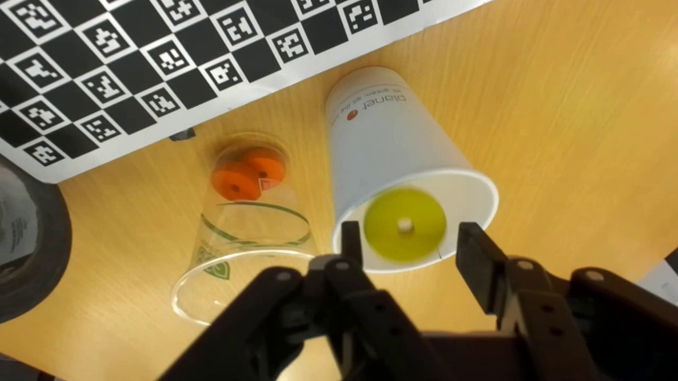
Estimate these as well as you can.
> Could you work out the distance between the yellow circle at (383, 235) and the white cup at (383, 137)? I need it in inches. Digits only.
1.9
